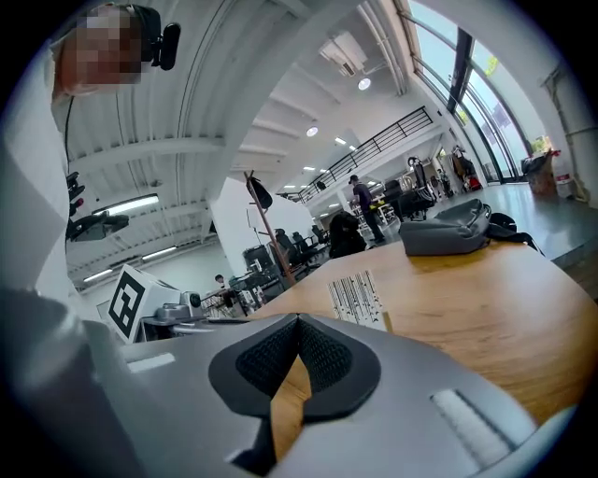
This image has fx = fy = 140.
(1) Let me know the depth of the card stand near <358, 301>. No need to be exact. Say it as you would aloud.
Solution: twenty-four centimetres
(2) Let me know the depth of the spot at <377, 277>. No need to be exact. Say it as you would aloud.
Solution: forty-six centimetres
(3) Let me know the depth of the spot at <418, 290>. No need to be exact. Say it as you would aloud.
Solution: twenty-eight centimetres
(4) Let me know the depth of the spot at <301, 140>. No need to be exact. Say it as you would aloud.
Solution: five hundred thirty-nine centimetres
(5) Let me know the depth of the spot at <333, 133>. No need to be exact. Say it as you would aloud.
Solution: five hundred sixteen centimetres
